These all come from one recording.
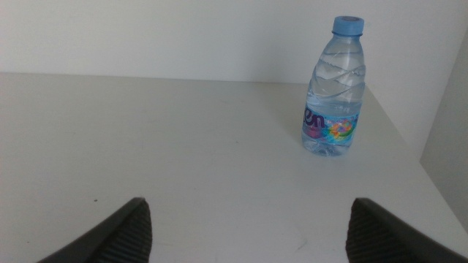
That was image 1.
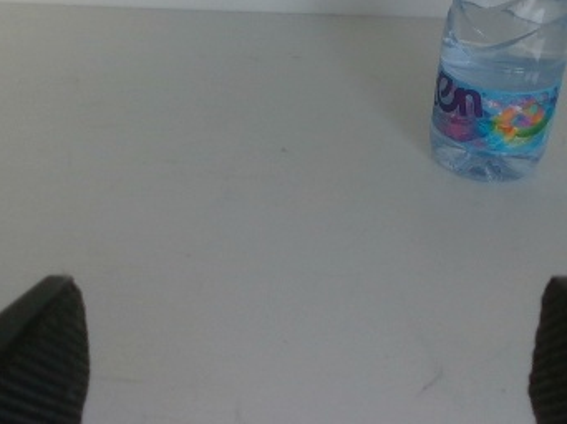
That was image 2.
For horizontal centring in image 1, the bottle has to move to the left.
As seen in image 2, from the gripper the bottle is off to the right.
